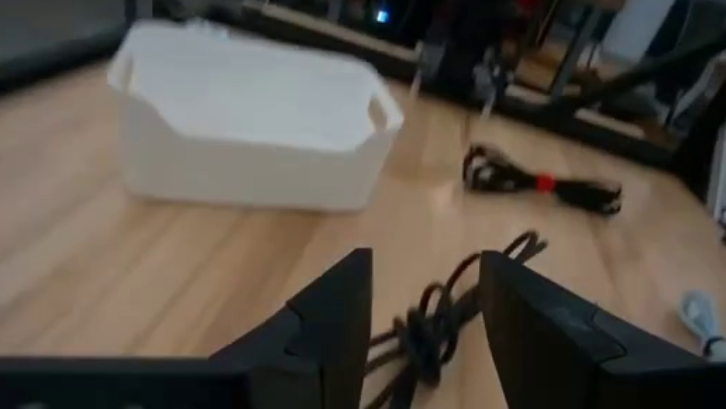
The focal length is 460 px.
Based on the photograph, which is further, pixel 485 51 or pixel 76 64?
pixel 485 51

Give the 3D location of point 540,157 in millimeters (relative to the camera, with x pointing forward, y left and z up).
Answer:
(565, -226, 60)

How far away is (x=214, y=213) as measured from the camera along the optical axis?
326 millimetres

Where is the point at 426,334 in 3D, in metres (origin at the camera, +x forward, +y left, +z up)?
(0.261, -0.037, -0.075)

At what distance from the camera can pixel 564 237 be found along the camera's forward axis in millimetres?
419

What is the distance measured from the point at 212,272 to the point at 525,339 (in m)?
0.24

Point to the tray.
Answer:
[255, 121]

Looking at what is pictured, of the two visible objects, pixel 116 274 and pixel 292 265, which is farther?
pixel 292 265

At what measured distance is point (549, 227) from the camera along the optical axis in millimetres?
427

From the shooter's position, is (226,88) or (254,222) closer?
(254,222)

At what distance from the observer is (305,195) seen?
0.35 metres

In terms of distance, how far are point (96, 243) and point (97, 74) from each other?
0.793 ft

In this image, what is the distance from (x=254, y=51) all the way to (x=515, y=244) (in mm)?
290

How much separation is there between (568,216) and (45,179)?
0.45 m

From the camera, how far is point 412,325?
0.27 m

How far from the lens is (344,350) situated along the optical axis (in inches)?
2.80

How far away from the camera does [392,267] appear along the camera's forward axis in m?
0.33

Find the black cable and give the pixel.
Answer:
(423,340)

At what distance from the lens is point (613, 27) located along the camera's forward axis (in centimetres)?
463.5
